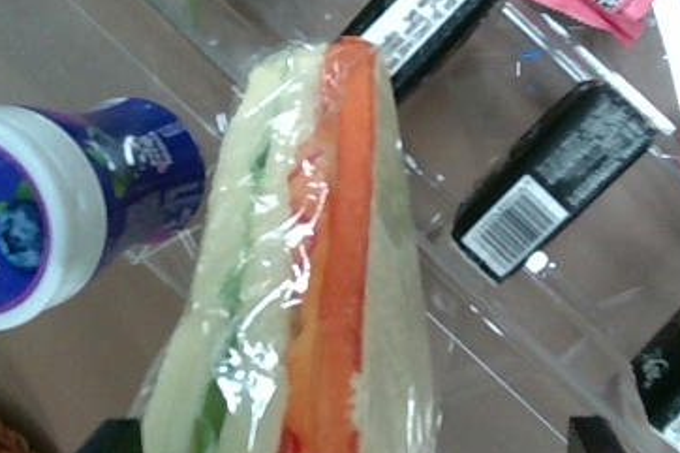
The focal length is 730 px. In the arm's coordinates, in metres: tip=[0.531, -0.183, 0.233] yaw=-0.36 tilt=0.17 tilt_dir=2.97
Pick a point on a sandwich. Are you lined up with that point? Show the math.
Sandwich: pixel (307, 307)
Going straight down, the gripper lands at: (362, 424)
Gap right in the image ≈ -0.015 m
Gap up in the image ≈ 0.022 m
Image right, in the arm's axes = (cos(yaw), sin(yaw)) = (cos(-0.36), sin(-0.36)) = (0.936, -0.352)
Image up, in the arm's axes = (-sin(yaw), cos(yaw)) = (0.352, 0.936)
Move = gap right × image right + gap up × image up = -0.015 × (0.936, -0.352) + 0.022 × (0.352, 0.936) = (-0.006, 0.026) m
Target = tip + move = (0.531, -0.183) + (-0.006, 0.026) = (0.525, -0.157) m
Distance to move = √((-0.006)² + 0.026²) = 0.027 m
Lined up (within 0.02 m)? 0.027 ≥ 0.02, so no
